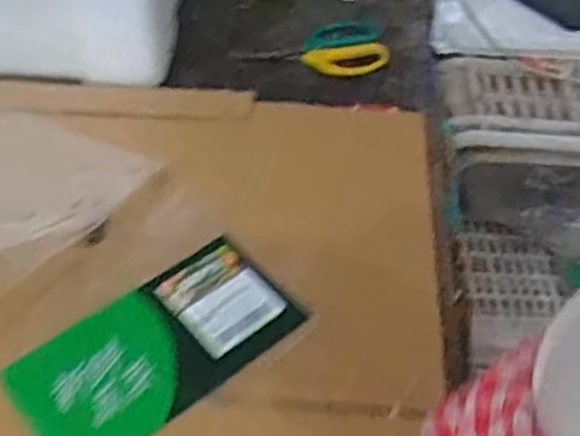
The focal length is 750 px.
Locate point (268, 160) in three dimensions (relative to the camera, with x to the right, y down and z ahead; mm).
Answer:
(-17, -45, 586)

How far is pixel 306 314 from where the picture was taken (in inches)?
20.14

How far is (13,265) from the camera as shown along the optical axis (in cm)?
49.3

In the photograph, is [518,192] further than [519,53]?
Yes

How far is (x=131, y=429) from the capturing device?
45.5 centimetres

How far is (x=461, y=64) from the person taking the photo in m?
0.734

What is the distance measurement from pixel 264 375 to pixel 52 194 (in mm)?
227

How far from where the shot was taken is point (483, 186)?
923 millimetres

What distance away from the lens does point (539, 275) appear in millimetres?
977

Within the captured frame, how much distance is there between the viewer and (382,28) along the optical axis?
2.297 ft

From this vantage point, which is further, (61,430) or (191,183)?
(191,183)

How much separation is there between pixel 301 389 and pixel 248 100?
0.266 metres

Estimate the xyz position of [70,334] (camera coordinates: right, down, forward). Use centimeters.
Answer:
(-14.4, 7.6, 48.6)

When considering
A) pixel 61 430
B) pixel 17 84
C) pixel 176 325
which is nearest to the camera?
pixel 61 430

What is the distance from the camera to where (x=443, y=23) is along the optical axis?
709 mm

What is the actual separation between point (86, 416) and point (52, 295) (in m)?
0.090

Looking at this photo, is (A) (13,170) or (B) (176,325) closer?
(B) (176,325)

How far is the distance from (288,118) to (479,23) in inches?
8.60

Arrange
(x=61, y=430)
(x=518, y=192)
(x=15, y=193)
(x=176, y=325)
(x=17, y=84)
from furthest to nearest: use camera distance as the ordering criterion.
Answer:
1. (x=518, y=192)
2. (x=17, y=84)
3. (x=15, y=193)
4. (x=176, y=325)
5. (x=61, y=430)

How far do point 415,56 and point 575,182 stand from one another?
30.5 cm

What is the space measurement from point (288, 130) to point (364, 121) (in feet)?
0.212

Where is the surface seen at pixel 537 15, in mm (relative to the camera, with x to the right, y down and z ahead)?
(233, -191, 711)

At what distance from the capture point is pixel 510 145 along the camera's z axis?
0.685 meters
